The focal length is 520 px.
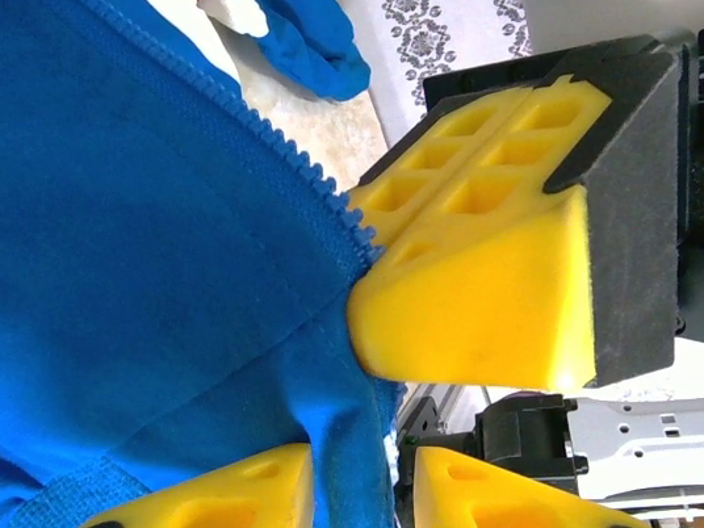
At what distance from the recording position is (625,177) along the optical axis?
0.081 meters

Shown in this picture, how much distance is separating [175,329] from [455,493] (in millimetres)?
60

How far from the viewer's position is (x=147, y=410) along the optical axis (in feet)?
0.328

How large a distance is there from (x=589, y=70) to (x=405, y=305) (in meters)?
0.062

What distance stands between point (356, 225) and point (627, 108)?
0.048 metres

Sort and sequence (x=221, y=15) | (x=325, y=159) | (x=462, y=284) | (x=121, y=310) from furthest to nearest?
(x=325, y=159) > (x=221, y=15) > (x=121, y=310) > (x=462, y=284)

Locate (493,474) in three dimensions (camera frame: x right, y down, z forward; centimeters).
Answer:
(2.2, 3.2, 7.7)

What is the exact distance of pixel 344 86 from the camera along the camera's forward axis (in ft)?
1.571

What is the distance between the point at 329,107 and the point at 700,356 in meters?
0.514

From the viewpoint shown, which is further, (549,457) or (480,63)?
(480,63)

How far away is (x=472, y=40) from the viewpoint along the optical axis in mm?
658

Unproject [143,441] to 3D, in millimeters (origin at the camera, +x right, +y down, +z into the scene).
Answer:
(-40, 34, 97)

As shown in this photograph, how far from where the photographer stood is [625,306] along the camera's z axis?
87 mm

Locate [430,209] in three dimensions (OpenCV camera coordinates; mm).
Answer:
(14, -9, 90)

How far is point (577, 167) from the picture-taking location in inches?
3.03

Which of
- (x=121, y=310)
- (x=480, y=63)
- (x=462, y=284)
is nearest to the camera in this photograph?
(x=462, y=284)

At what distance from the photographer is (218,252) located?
9.6 cm

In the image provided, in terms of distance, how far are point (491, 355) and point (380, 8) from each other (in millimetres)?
707

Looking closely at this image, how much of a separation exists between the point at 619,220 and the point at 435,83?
0.082m

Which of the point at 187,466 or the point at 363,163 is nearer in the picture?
the point at 187,466

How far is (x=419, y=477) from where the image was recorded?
8.0 centimetres

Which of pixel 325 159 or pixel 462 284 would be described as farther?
pixel 325 159

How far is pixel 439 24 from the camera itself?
0.670 meters
